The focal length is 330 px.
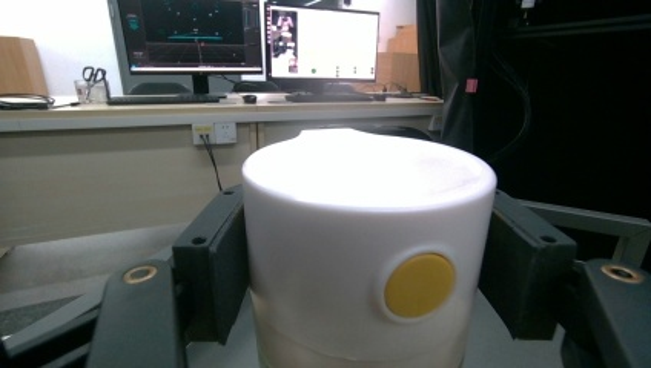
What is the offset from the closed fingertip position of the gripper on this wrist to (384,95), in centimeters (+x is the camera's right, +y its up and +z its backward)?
(30.4, 46.4, -161.8)

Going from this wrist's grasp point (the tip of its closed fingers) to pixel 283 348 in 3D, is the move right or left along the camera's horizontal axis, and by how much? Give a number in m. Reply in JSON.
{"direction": "left", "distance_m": 0.020}

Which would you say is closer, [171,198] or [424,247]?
[424,247]

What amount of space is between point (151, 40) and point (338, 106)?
0.89 m

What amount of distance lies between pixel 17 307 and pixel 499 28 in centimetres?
211.7

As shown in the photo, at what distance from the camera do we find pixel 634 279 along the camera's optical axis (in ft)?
0.20

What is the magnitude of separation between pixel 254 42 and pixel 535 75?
1239mm

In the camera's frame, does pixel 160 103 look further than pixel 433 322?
Yes

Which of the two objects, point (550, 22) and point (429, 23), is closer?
point (550, 22)

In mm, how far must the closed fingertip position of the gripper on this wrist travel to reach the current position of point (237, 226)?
45

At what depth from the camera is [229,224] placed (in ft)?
0.26

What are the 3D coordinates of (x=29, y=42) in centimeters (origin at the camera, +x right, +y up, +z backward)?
(-258.6, 124.7, -290.8)

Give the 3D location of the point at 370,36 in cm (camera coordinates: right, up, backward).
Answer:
(24.2, 76.7, -172.1)

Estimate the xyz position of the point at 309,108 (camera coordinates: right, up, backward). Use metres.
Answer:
(-0.066, 0.340, -1.495)

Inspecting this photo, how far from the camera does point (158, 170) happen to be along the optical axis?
4.413ft

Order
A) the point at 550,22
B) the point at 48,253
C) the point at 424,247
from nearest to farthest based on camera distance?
1. the point at 424,247
2. the point at 550,22
3. the point at 48,253

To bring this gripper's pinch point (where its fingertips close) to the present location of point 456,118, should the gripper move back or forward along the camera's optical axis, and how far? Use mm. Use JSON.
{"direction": "forward", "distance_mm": 1289}

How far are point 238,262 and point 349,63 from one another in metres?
1.79

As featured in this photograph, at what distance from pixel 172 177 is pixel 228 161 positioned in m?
0.23

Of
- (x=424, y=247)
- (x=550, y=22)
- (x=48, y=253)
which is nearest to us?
(x=424, y=247)

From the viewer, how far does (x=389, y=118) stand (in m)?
1.65

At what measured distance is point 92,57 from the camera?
10.253ft

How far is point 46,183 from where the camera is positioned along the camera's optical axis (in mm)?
1215

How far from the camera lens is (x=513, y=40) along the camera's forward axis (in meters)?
1.27

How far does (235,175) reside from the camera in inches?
58.02

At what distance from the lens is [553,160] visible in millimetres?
1269
